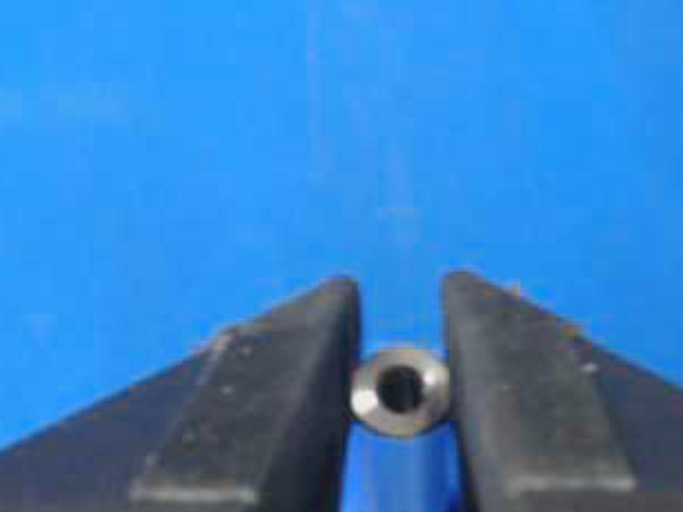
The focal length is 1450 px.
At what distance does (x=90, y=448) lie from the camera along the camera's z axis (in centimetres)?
10.5

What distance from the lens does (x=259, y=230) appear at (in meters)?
0.261

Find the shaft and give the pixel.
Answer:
[403,479]

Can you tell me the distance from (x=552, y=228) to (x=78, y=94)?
9.2cm

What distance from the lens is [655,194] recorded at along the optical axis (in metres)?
0.269

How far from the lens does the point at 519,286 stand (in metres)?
0.258

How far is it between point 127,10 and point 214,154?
0.037 metres

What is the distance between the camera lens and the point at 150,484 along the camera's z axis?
3.89 inches

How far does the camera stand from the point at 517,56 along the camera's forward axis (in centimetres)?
28.2

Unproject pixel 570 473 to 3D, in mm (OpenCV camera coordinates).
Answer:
(16, 15, 99)

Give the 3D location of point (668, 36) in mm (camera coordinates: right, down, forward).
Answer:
(65, -44, 286)

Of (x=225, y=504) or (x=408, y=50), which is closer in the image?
(x=225, y=504)

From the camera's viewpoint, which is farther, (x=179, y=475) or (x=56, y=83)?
(x=56, y=83)

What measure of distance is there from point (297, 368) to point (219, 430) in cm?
1.8

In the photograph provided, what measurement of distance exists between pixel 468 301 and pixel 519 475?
0.141ft

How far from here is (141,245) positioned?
0.850 ft

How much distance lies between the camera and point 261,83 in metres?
0.276

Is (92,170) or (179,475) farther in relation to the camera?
(92,170)
